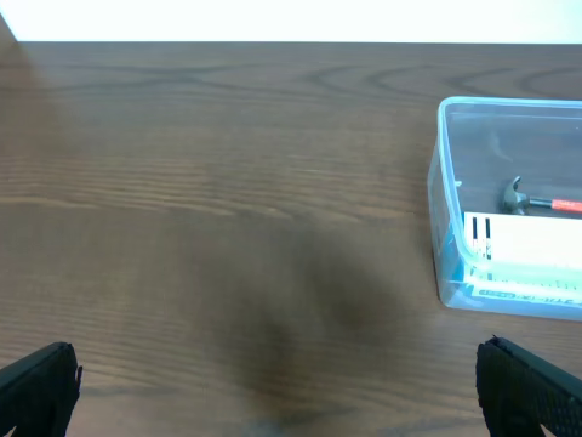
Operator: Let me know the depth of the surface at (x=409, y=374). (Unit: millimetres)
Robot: 317 millimetres, roughly.
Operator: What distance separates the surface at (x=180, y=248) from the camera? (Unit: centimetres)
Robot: The surface at (x=180, y=248) sits about 40 centimetres away.
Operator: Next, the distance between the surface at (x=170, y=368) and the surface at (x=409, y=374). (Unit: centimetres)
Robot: Best guess: 20 centimetres.
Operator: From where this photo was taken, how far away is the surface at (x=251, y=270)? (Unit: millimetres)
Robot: The surface at (x=251, y=270) sits about 378 millimetres away.
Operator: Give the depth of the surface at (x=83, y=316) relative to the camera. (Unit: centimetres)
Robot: Close to 35 centimetres.
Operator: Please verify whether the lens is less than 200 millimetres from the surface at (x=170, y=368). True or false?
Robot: False.
